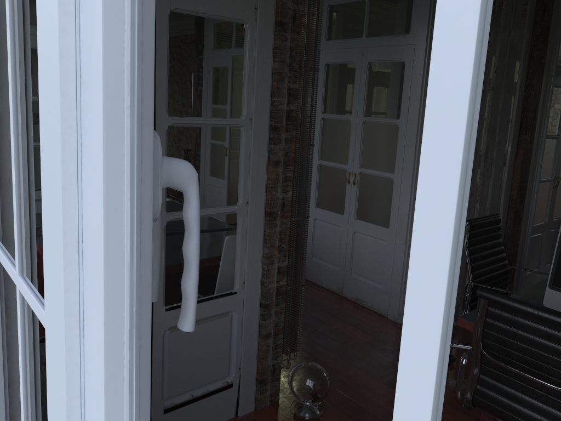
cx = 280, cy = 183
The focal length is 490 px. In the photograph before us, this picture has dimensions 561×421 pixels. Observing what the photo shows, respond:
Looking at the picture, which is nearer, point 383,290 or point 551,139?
point 383,290

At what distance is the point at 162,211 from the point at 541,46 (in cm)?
341

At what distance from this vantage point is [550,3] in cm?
392

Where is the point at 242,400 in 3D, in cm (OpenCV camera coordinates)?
(-21, 119, 264)

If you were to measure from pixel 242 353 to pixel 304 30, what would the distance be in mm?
1723

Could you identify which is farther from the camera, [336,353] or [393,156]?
[393,156]

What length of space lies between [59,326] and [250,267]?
82.5 inches

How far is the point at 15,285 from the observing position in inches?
44.3

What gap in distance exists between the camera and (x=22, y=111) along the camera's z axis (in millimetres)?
1074

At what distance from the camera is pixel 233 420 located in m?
2.62

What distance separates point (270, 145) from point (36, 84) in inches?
43.8

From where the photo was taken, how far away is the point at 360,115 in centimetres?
408

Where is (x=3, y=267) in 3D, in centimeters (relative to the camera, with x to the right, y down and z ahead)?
(-60, 18, 104)

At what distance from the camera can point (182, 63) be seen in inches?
83.4

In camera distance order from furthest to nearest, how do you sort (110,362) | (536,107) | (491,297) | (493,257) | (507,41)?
(536,107), (507,41), (493,257), (491,297), (110,362)

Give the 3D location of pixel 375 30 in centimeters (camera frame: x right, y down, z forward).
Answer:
(76, -123, 392)

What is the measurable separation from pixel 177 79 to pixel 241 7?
467 mm

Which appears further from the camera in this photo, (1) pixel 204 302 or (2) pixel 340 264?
(2) pixel 340 264

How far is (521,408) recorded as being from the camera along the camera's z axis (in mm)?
1959

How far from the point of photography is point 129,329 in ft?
1.32

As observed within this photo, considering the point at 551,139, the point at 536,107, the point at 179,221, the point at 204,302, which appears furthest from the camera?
the point at 551,139

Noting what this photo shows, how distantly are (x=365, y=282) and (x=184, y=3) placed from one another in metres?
2.88

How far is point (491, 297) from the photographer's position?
1887 mm
